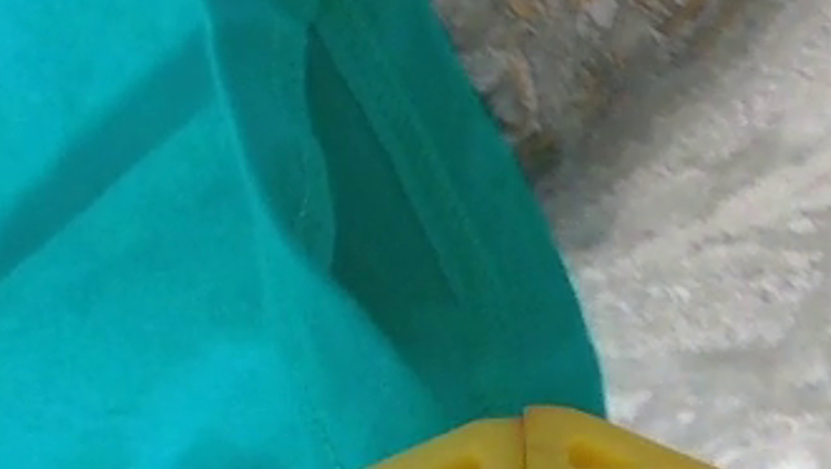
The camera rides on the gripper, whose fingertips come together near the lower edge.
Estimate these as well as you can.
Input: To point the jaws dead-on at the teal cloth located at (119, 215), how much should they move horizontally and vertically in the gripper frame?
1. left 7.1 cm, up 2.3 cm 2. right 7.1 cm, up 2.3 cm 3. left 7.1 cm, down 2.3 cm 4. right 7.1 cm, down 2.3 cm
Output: 3
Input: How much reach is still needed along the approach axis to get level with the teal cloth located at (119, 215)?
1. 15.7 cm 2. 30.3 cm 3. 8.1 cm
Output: 3
